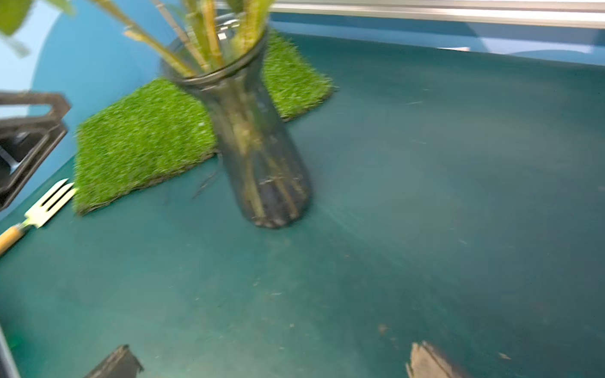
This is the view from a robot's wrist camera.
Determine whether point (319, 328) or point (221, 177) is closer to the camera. point (319, 328)
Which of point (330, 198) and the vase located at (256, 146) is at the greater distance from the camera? point (330, 198)
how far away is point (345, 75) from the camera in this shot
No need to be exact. 0.56 metres
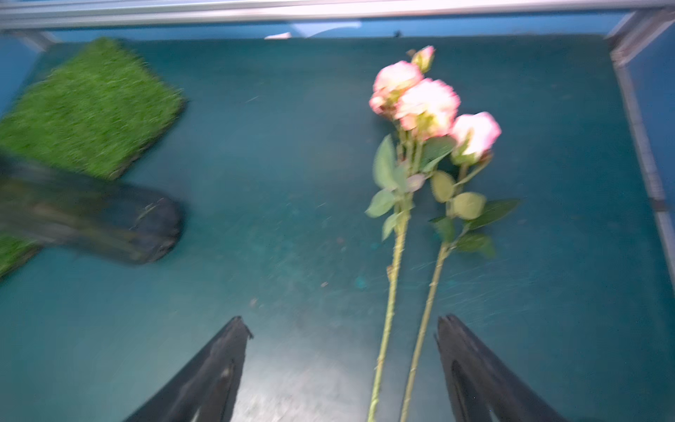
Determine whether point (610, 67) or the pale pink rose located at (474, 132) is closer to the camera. the pale pink rose located at (474, 132)
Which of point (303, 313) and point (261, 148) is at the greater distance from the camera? point (261, 148)
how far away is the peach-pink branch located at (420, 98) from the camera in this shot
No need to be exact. 0.29 metres
